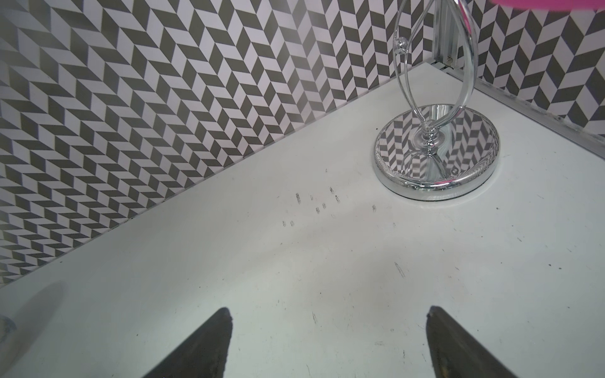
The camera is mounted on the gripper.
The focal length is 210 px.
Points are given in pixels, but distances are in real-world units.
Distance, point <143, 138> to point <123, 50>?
13.4 cm
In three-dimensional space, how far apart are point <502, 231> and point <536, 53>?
28.6 cm
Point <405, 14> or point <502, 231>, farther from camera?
point <405, 14>
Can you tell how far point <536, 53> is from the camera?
31.0 cm
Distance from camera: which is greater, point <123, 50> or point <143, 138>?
point <143, 138>
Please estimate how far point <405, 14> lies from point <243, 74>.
31.2 cm
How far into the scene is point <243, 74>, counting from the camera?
37.1 cm
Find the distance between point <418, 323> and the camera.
18.8 cm
